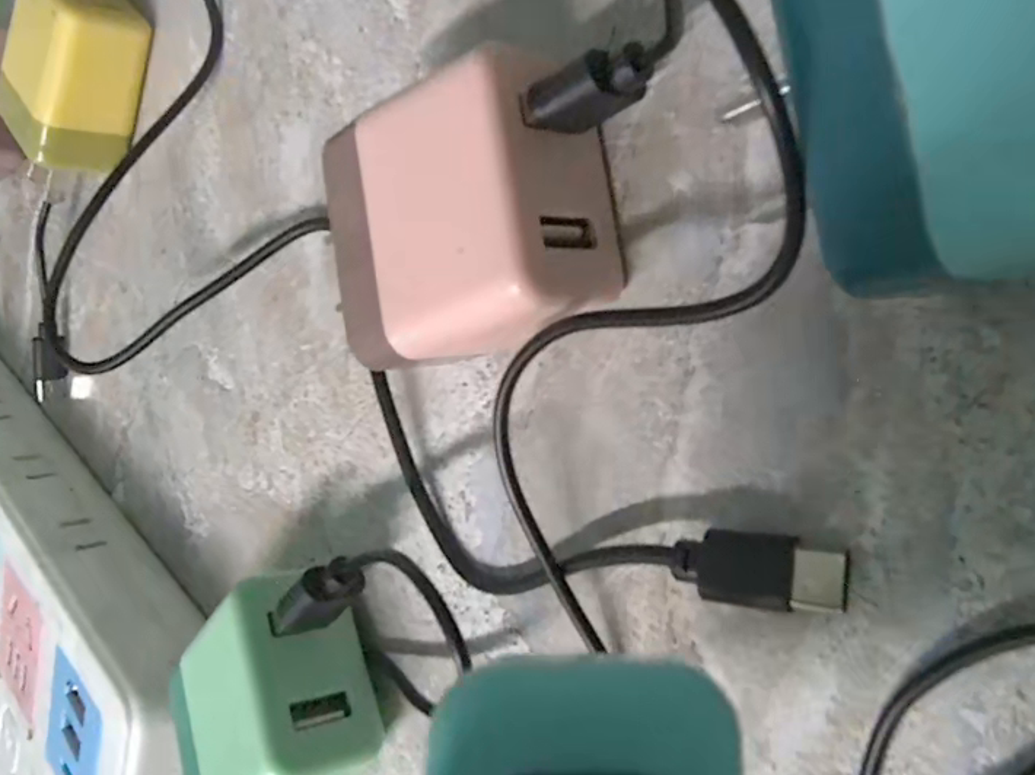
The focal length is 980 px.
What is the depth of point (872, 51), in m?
0.101
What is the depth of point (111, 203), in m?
0.299
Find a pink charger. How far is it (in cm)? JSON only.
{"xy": [473, 210], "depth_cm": 15.0}
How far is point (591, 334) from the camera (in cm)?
16.7
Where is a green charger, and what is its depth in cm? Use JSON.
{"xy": [283, 716], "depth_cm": 19.0}
